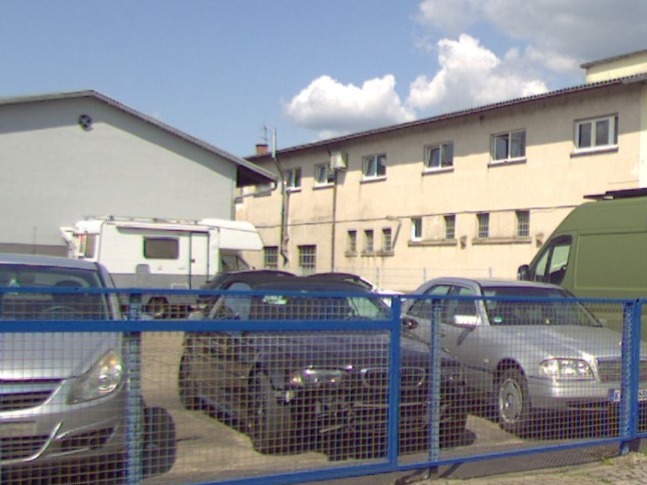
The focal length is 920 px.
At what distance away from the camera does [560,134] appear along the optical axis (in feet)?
94.0

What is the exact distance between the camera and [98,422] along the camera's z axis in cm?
613

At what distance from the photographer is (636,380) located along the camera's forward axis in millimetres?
7272

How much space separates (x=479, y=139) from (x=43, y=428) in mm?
27763

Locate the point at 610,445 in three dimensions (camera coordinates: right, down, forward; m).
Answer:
(2.46, 1.69, 7.66)

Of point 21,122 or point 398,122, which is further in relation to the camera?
point 398,122

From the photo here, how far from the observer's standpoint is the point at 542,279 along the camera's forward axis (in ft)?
33.5

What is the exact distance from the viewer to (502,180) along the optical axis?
31.1 meters

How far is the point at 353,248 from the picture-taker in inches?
1604

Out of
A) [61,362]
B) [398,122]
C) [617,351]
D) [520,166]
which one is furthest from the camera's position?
[398,122]

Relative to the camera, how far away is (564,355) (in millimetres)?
8049

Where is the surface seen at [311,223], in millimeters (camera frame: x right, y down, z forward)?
(-390, -798, 43358)

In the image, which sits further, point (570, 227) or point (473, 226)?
point (473, 226)

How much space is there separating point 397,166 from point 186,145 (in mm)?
7837

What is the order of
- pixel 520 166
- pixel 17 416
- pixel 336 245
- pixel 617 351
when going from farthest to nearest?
1. pixel 336 245
2. pixel 520 166
3. pixel 617 351
4. pixel 17 416

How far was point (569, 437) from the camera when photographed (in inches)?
314

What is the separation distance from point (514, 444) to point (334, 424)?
5.36 ft

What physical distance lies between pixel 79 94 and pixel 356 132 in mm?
10456

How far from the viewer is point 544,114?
29.4m

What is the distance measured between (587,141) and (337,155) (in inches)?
518

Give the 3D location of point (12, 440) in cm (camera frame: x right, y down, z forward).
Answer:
(-177, 113, 593)

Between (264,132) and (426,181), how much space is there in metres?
26.6

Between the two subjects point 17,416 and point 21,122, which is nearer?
point 17,416
